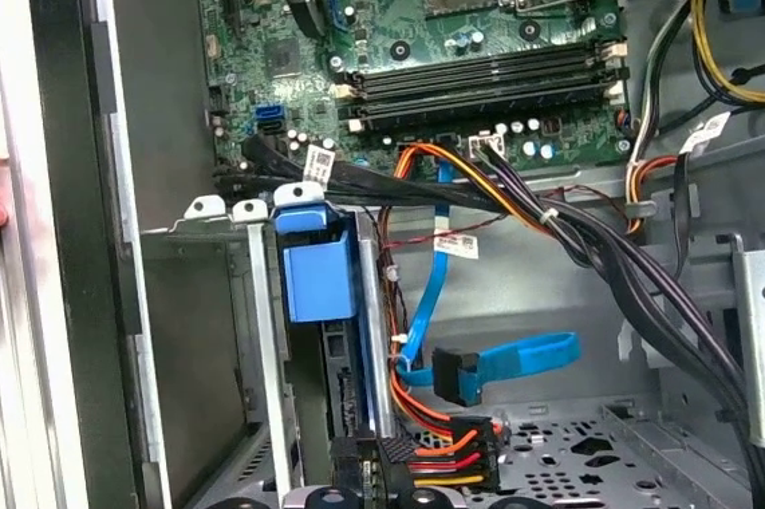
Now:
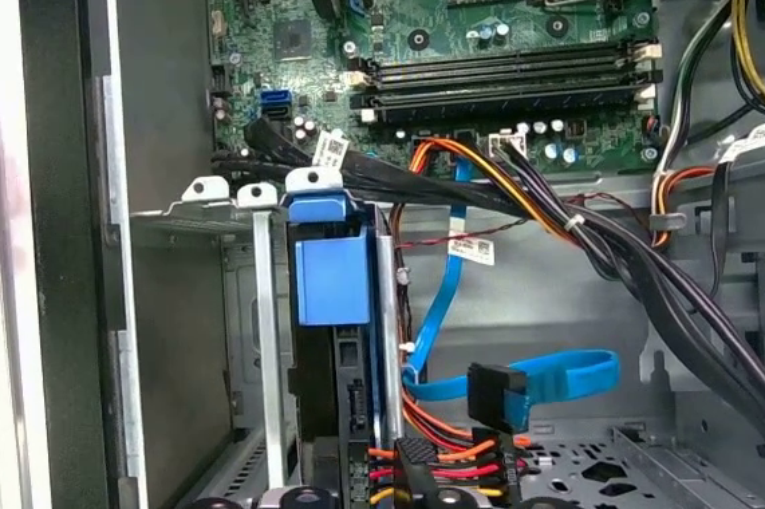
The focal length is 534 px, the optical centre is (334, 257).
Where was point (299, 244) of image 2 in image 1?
[286, 251]
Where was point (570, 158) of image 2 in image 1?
[547, 154]
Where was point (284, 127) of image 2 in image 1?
[278, 141]
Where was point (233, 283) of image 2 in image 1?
[240, 287]
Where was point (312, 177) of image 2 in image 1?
[297, 191]
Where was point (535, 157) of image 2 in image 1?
[515, 155]
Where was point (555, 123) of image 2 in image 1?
[531, 122]
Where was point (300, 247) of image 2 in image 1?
[288, 254]
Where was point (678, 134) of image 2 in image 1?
[648, 126]
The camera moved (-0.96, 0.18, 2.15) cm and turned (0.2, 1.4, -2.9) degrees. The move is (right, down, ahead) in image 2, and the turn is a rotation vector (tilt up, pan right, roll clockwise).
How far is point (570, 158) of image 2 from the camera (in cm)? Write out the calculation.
In image 1: (547, 154)
Lens distortion: small
Corrected for the turn = (547, 154) rotated by (-0.2, -1.4, 2.9) degrees = (537, 167)
Disparity in x = 537 − 570 = -33 px
Pixels from centre = 537 − 334 = 203 px
Depth = (focal length × move right − pixels from centre × move ahead) / disparity = (534 × (-0.96) − 203 × 2.15) / (-33) = (-512.64 − 436.45) / (-33) = -949.09 / (-33) = 28.8 cm
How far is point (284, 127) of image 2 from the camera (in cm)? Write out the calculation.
In image 1: (278, 141)
Lens distortion: small
Corrected for the turn = (278, 141) rotated by (-0.2, -1.4, 2.9) degrees = (271, 140)
Disparity in x = 271 − 284 = -13 px
Pixels from centre = 271 − 334 = -63 px
Depth = (focal length × move right − pixels from centre × move ahead) / disparity = (534 × (-0.96) − (-63) × 2.15) / (-13) = (-512.64 − (-135.45)) / (-13) = -377.19 / (-13) = 29.0 cm
